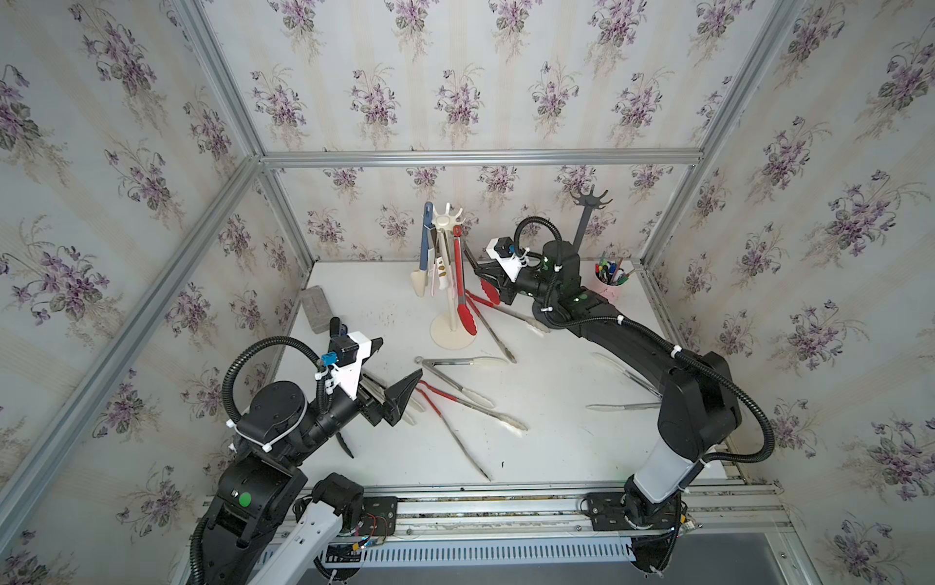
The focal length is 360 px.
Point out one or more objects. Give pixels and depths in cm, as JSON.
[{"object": "black tipped steel tongs", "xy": [340, 438], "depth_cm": 82.6}, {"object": "blue handled cream tongs", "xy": [417, 280], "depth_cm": 86.7}, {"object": "grey stone block", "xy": [319, 313], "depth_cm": 105.1}]
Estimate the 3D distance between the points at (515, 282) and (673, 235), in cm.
73.6
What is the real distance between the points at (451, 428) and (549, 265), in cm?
47.5
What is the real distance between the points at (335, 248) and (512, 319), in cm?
65.5
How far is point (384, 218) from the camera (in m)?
1.151
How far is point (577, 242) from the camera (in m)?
0.884
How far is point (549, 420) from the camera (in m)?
0.884
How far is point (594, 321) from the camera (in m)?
0.593
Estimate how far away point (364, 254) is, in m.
1.250
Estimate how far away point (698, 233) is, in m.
1.042
